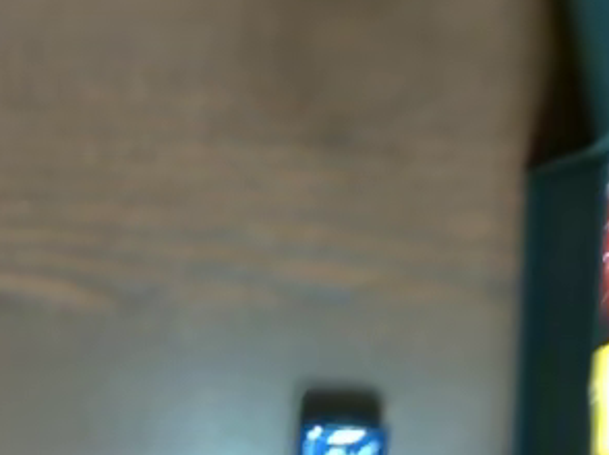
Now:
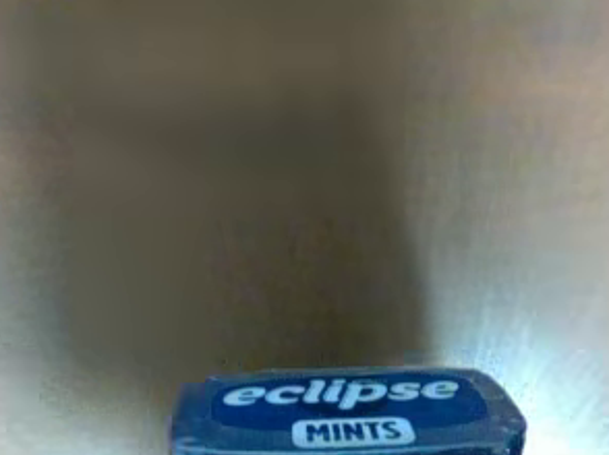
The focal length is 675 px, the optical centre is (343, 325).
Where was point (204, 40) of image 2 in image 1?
[310, 252]
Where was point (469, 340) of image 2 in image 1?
[396, 374]
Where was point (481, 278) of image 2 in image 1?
[403, 349]
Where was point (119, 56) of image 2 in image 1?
[279, 254]
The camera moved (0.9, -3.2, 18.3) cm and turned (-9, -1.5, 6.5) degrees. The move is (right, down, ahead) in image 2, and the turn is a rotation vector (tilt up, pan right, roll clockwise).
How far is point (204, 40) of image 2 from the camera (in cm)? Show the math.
Same point in image 1: (310, 252)
Lens distortion: small
Without the rotation = (310, 252) rotated by (9, 1.5, -6.5) degrees = (313, 146)
Parallax in x = 313 - 204 = 109 px
Pixels from centre = 313 - 343 = -30 px
Depth = (focal length · move right - pixels from centre · move ahead) / parallax = (675 · 0.9 - (-30) · 18.3) / 109 = (607.5 - (-549)) / 109 = 1156.5 / 109 = 10.6 cm
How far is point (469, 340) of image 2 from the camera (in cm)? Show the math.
Same point in image 1: (396, 374)
Lens distortion: small
Without the rotation = (396, 374) rotated by (9, 1.5, -6.5) degrees = (413, 261)
Parallax in y = 261 - 340 = -79 px
Pixels from centre = 261 - 325 = -64 px
Depth = (focal length · move down - pixels from centre · move ahead) / parallax = (675 · (-3.2) - (-64) · 18.3) / (-79) = (-2160 - (-1171.2)) / (-79) = -988.8 / (-79) = 12.5 cm
